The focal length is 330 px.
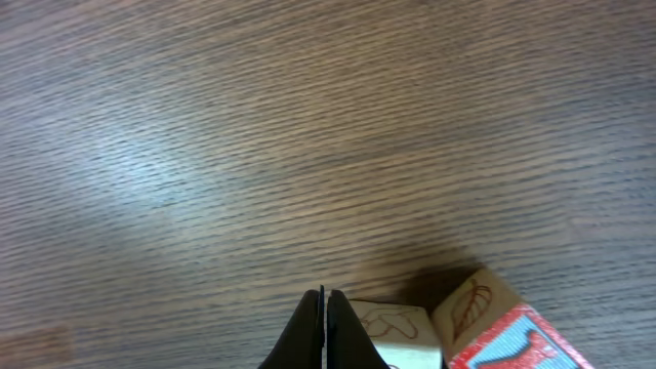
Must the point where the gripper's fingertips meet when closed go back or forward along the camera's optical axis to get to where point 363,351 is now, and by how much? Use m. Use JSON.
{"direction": "back", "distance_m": 0.034}

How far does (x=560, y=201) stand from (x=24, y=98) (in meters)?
0.218

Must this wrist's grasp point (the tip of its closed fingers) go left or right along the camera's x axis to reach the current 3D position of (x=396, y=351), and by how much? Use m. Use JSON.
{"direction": "right", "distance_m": 0.021}

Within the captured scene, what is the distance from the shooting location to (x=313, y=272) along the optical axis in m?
0.131

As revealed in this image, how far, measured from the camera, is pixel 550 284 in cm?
12.0

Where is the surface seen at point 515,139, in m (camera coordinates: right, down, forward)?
(0.068, -0.016, 0.118)

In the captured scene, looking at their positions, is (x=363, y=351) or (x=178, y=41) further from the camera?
(x=178, y=41)

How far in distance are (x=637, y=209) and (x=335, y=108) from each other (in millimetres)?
111

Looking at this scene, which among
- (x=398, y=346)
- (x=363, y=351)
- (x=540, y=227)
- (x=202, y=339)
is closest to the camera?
(x=363, y=351)

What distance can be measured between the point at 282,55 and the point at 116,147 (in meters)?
0.079

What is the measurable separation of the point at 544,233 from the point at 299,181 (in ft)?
0.300

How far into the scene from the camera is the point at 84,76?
0.449 ft

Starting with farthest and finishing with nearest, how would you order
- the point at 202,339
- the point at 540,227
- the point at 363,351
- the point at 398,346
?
the point at 202,339 > the point at 540,227 > the point at 398,346 > the point at 363,351

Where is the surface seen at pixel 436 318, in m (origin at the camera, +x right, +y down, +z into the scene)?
(0.041, 0.049, 0.121)

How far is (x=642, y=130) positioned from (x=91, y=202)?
212 mm

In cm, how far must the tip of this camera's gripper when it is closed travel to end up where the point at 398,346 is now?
2.6

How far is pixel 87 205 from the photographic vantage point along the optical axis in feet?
0.464

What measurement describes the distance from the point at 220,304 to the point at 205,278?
13 millimetres

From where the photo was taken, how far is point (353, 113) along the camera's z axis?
124mm

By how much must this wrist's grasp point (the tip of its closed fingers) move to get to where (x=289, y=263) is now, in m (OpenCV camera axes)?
(-0.014, -0.003, 0.037)

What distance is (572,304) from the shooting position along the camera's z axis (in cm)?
12.0

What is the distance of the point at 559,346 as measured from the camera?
0.092 metres

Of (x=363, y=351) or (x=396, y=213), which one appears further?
(x=396, y=213)

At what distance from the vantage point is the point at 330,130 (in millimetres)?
126

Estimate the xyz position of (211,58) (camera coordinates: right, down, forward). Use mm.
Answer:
(-44, -49, 129)

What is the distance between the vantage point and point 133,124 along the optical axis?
13.6cm
